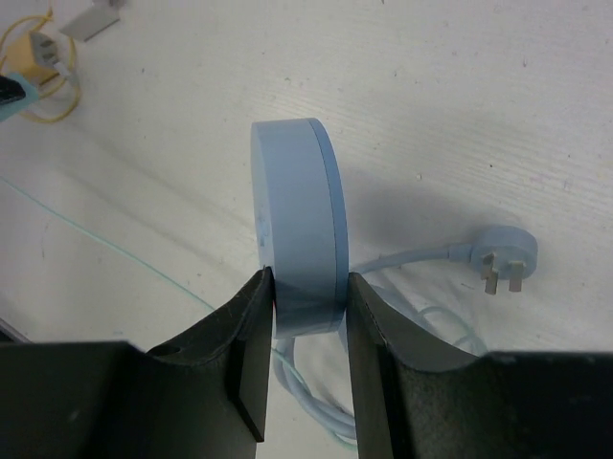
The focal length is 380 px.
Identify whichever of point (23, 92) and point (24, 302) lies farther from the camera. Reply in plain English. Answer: Measured from the camera, the farther of point (23, 92) and point (24, 302) is point (24, 302).
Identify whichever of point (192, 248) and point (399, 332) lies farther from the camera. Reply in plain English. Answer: Measured from the camera, the farther of point (192, 248) and point (399, 332) is point (192, 248).
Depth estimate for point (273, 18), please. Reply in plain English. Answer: From where the picture was taken, point (273, 18) is about 30.1 cm away.
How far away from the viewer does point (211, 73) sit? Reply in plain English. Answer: The camera depth at point (211, 73) is 32.9 cm.
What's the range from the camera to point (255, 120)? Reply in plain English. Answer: The z-distance from the camera to point (255, 120) is 31.4 cm.
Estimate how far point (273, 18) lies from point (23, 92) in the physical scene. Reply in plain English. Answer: Between point (23, 92) and point (273, 18), the distance is 22.3 cm.
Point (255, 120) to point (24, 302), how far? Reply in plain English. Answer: The distance from point (255, 120) to point (24, 302) is 38.8 cm.
